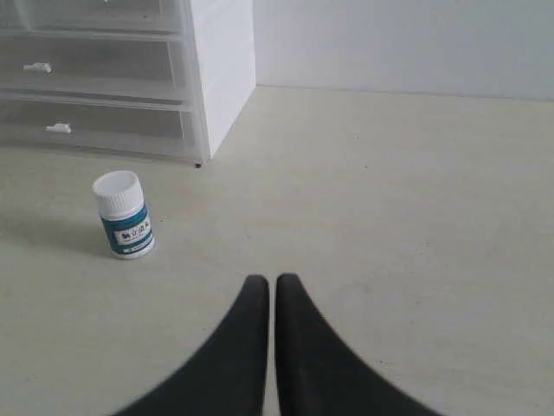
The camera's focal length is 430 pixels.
### What is the true length of the bottle seen at x=124, y=216, not its size in pixels, in cm?
7.7 centimeters

### What depth would a depth sensor at the camera report for the bottle seen at x=124, y=216, in cm?
34.7 centimeters

